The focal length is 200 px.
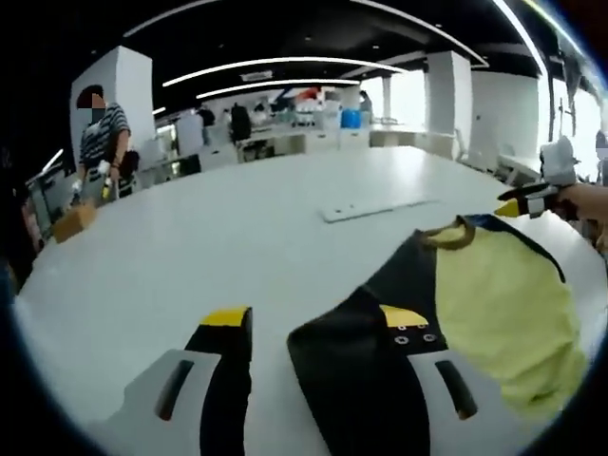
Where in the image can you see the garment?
[494, 304]

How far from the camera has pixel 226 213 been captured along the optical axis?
1.329 feet

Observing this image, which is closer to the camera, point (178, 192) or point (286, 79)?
point (178, 192)

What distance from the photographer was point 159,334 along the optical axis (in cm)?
15.9

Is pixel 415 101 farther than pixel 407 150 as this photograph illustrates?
Yes

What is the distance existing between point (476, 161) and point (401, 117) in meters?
2.70

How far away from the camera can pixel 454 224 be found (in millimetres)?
299

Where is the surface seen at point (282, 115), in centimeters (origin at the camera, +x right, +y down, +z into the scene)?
(-85.6, -318.6, 522.1)

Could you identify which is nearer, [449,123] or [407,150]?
[407,150]

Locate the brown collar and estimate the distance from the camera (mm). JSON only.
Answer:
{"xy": [454, 234], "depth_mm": 270}

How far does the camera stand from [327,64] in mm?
4139

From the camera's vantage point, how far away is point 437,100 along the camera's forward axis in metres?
2.87

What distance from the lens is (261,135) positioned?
2124mm

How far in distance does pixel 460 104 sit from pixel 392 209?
4106mm

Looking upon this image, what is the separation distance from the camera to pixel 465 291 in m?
0.18

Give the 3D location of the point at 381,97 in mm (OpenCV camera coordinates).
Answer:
(1988, -3643, 4679)

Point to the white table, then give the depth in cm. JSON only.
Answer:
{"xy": [190, 257], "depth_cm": 28.0}

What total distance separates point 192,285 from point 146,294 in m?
0.09

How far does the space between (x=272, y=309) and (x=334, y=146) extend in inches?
89.03

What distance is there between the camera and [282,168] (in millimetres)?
671
